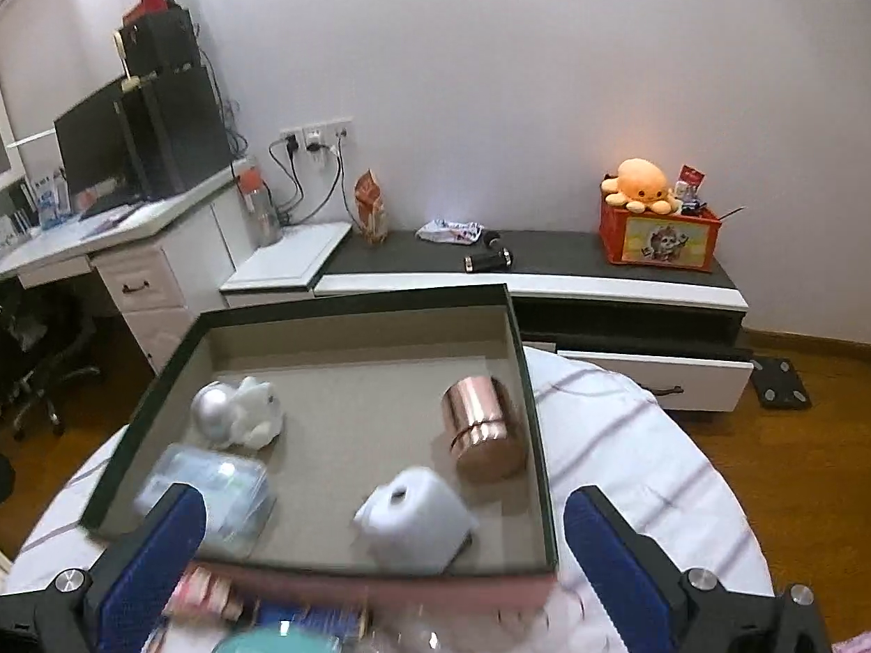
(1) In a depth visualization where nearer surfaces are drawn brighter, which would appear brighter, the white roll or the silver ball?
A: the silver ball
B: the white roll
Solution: B
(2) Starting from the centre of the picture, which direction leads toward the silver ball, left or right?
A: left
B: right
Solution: A
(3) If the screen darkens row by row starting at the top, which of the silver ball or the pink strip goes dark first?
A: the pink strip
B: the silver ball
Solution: B
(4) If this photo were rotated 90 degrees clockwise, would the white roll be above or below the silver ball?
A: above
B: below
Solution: B
